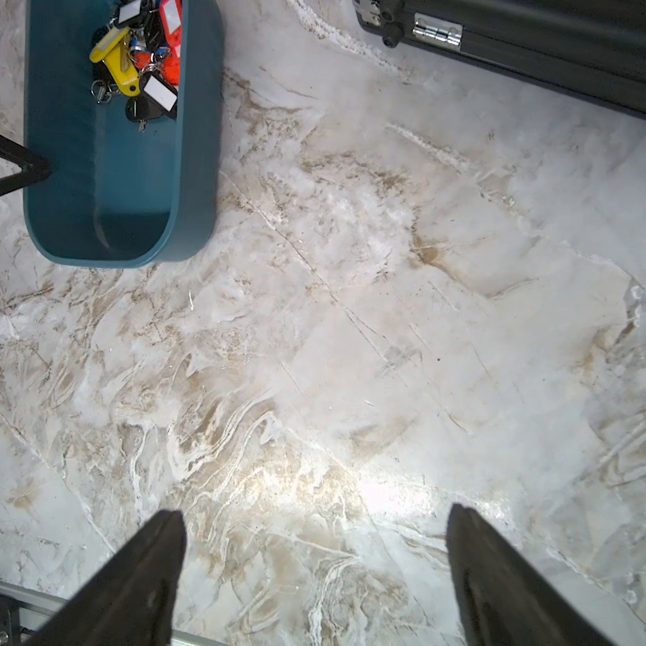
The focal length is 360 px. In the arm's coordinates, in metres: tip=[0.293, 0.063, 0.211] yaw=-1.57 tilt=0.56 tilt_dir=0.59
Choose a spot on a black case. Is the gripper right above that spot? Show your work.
Black case: at (592, 44)
Going straight down, the gripper lands at: (403, 389)
Offset right in the image ≈ 0.104 m
Offset up in the image ≈ 0.189 m
Image right, in the arm's axes = (cos(yaw), sin(yaw)) = (cos(-1.57), sin(-1.57)) = (0.001, -1.000)
Image up, in the arm's axes = (-sin(yaw), cos(yaw)) = (1.000, 0.001)
Move = offset right * image right + offset up * image up = 0.104 * (0.001, -1.000) + 0.189 * (1.000, 0.001) = (0.189, -0.104) m
Goal = tip + move = (0.293, 0.063) + (0.189, -0.104) = (0.482, -0.041) m
Distance to move = sqrt(0.189^2 + (-0.104)^2) = 0.216 m
Lined up (within 0.02 m)? 0.216 >= 0.02, so no
